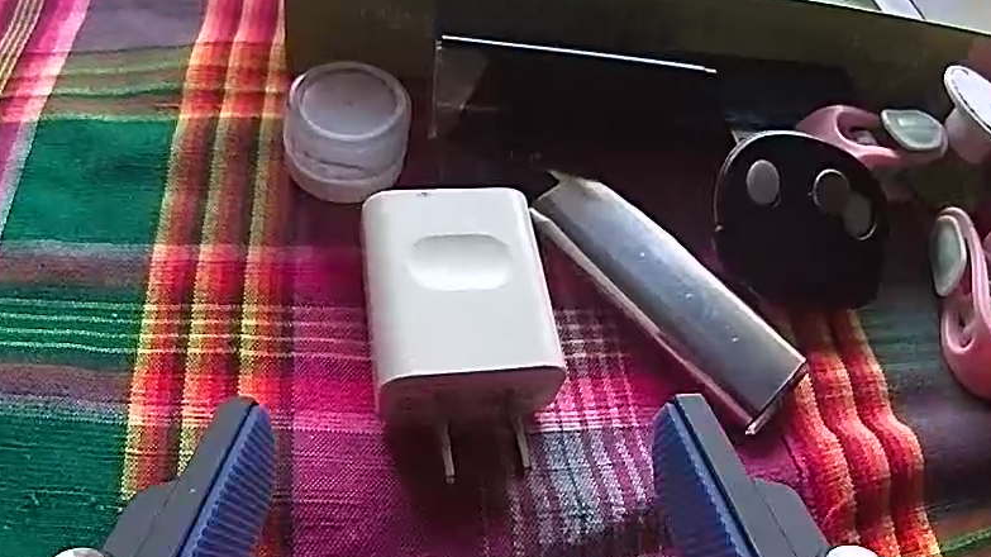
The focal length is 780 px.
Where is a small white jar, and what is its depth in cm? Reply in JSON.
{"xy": [344, 131], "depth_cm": 16.0}
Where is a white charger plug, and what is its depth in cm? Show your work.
Position in the image: (458, 301)
Endpoints: (370, 342), (555, 316)
Apparent span = sqrt((555 - 370)^2 + (342 - 316)^2) = 187 px
Physical span ≈ 3.3 cm
Distance from the camera = focal length * physical span / apparent span = 780 * 3.3 / 187 = 13.8 cm
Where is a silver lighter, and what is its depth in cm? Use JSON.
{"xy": [663, 314], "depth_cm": 15.2}
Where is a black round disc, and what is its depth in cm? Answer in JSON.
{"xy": [800, 219], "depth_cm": 16.6}
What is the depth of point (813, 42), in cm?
19.9
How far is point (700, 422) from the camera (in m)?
0.10
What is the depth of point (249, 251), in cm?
15.9
